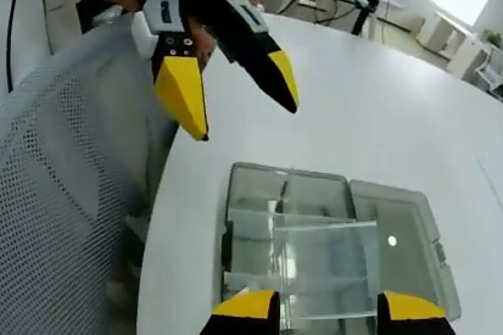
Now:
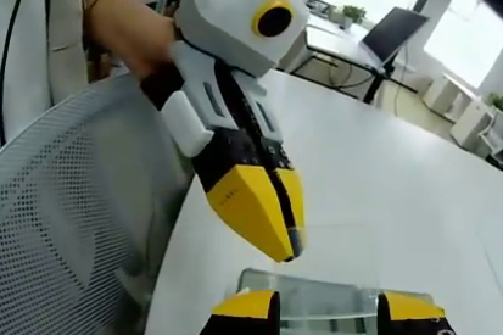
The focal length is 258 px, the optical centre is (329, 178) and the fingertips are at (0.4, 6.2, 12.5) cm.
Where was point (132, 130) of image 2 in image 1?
[124, 65]
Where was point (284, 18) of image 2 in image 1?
out of view
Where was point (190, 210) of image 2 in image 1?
[184, 133]
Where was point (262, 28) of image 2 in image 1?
out of view
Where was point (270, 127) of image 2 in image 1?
[257, 22]
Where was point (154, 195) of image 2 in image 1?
[150, 125]
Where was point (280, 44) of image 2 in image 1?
out of view
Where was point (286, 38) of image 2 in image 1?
out of view
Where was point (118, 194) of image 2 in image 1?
[117, 125]
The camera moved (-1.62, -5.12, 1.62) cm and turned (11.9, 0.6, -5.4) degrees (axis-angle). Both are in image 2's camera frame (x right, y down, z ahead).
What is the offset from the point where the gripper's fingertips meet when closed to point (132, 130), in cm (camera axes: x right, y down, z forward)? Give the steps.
Same point in image 1: (124, 65)
Lens distortion: too large to triangulate
Depth by eye ≈ 19.5 cm
Right of the camera ≈ -19.3 cm
Down from the camera ≈ -4.6 cm
Offset = (right, down, depth) - fingertips = (-19.3, -4.6, 19.5) - (0.4, 6.2, 12.5) = (-19.7, -10.8, 7.0) cm
Between the fingers? no
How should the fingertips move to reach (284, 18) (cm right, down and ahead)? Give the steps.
Same point in image 1: out of view, so can't triangulate
Depth by eye ≈ 13.6 cm
Right of the camera ≈ -2.8 cm
Down from the camera ≈ -9.9 cm
Offset = (right, down, depth) - fingertips = (-2.8, -9.9, 13.6) - (0.4, 6.2, 12.5) = (-3.2, -16.1, 1.1) cm
Between the fingers? no
